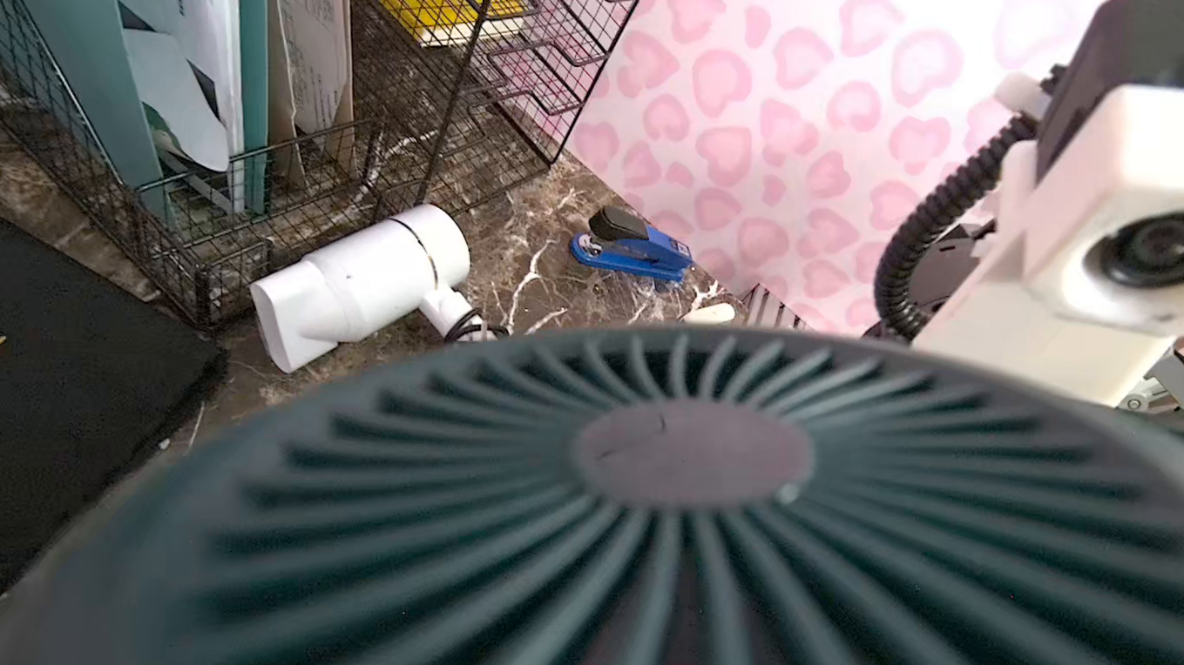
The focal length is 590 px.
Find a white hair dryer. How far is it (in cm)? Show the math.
Pixel: (365, 280)
Opposite edges: (257, 314), (470, 267)
Size in the image = sqrt((470 - 257)**2 + (314 - 267)**2) = 218 px
Physical size ~ 15.7 cm
Depth = focal length * physical size / size in the image = 590 * 15.7 / 218 = 42.5 cm
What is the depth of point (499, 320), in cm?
55.4
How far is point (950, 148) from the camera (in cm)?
66.2
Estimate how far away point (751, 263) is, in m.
0.83
